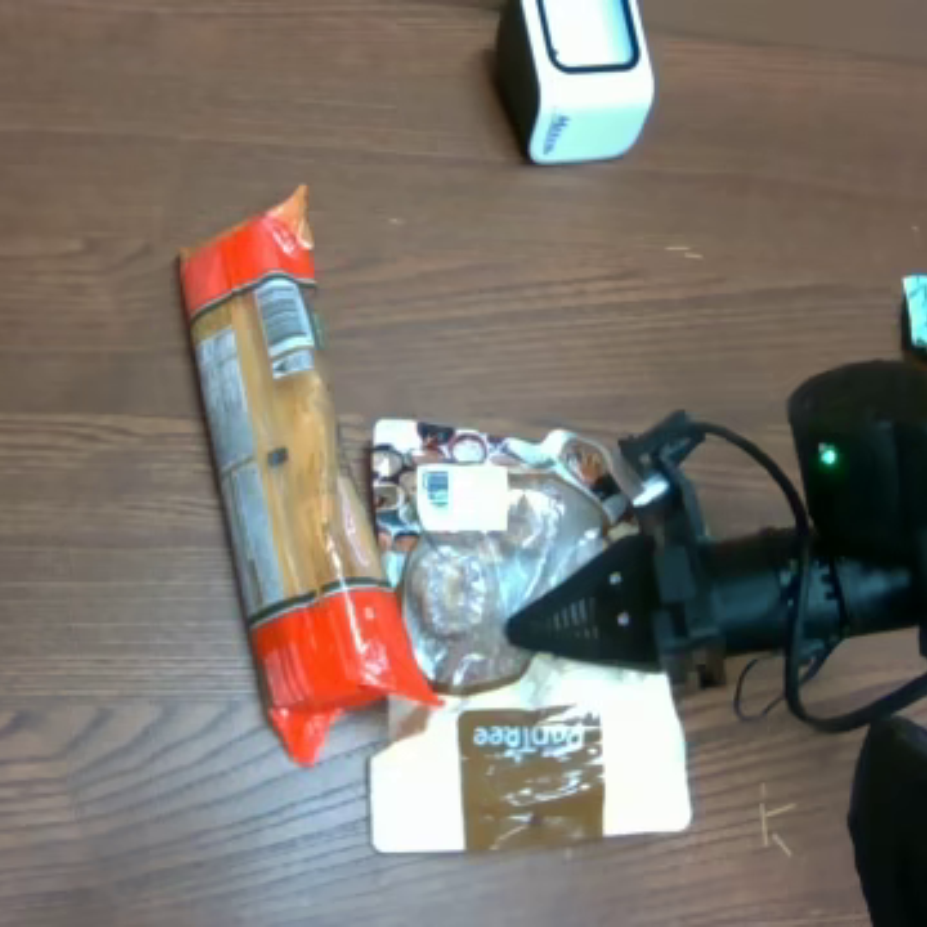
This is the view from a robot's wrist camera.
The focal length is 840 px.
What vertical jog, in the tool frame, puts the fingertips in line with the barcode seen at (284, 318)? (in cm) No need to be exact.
down: 6

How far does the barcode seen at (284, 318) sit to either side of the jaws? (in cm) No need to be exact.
left: 6

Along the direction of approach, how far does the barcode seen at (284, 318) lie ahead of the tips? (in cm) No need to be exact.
37

